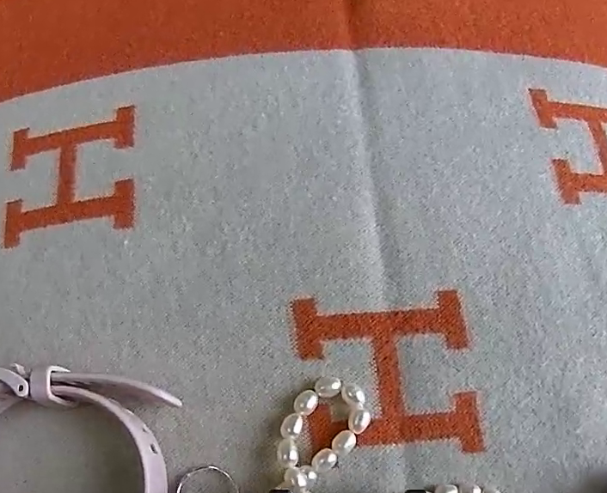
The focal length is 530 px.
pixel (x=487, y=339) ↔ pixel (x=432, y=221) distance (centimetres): 4
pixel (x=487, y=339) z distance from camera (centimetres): 13
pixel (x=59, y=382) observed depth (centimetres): 12
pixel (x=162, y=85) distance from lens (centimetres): 17
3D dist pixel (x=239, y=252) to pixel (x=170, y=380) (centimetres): 4
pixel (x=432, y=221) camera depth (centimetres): 15
